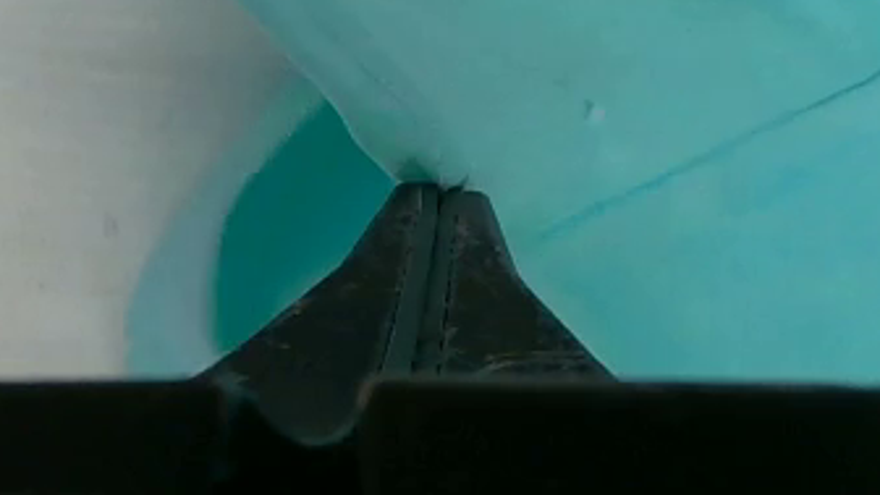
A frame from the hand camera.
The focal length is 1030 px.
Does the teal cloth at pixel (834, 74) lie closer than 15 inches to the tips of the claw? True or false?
True.
